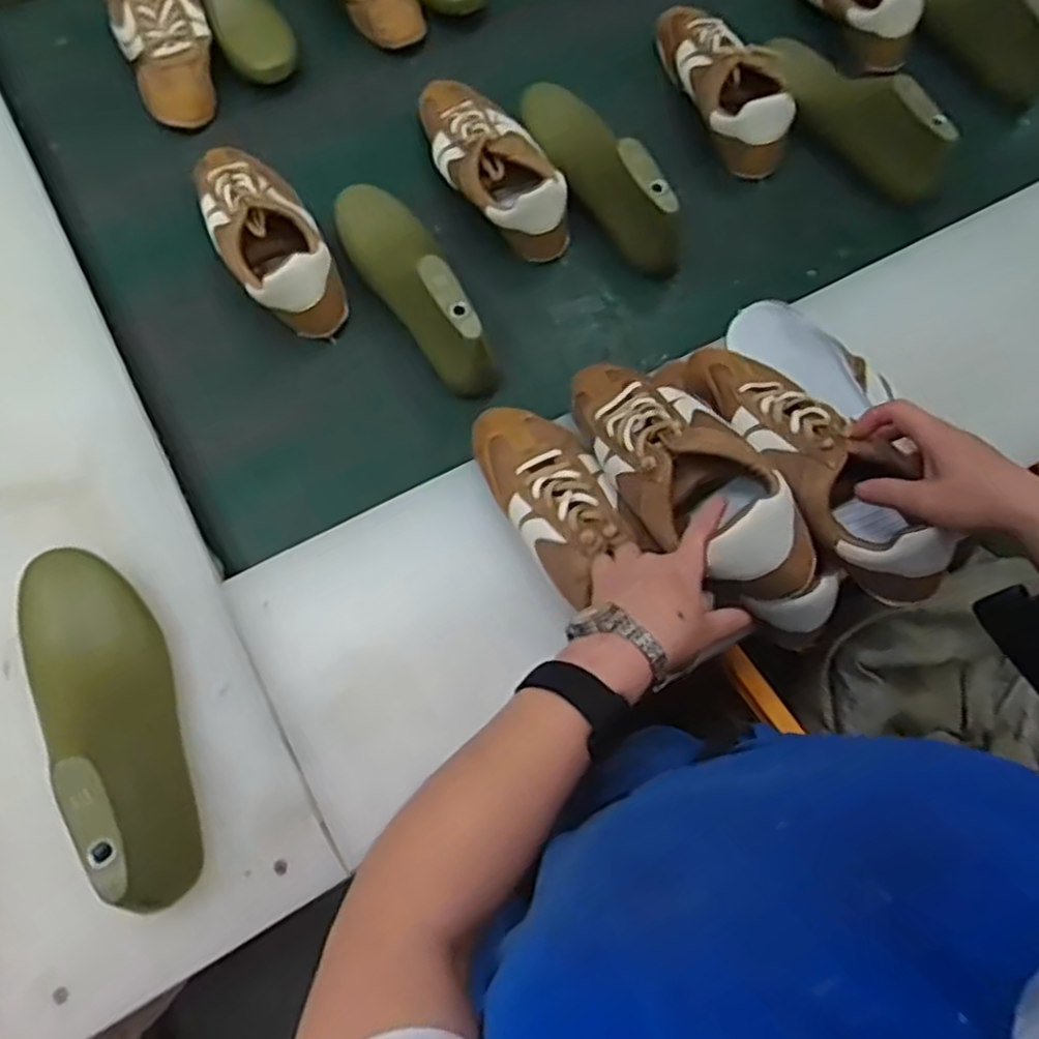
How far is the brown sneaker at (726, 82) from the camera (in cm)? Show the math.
Edge pixels: (673, 6), (776, 169)
Physical size across the view ~ 21.9 cm
Size in pixels = sqrt((776 - 673)**2 + (169 - 6)**2) = 193 px
Focal length ~ 760 px
Depth = focal length * physical size / size in pixels = 760 * 21.9 / 193 = 86.2 cm
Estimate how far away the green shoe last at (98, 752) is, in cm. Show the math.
Edge pixels: (69, 549), (151, 912)
Physical size across the view ~ 25.7 cm
Size in pixels = sqrt((151 - 69)**2 + (912 - 549)**2) = 372 px
Depth = focal length * physical size / size in pixels = 760 * 25.7 / 372 = 52.5 cm
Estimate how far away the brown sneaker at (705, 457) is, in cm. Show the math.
Edge pixels: (581, 370), (803, 591)
Physical size across the view ~ 23.4 cm
Size in pixels = sqrt((803 - 581)**2 + (591 - 370)**2) = 313 px
Depth = focal length * physical size / size in pixels = 760 * 23.4 / 313 = 56.8 cm
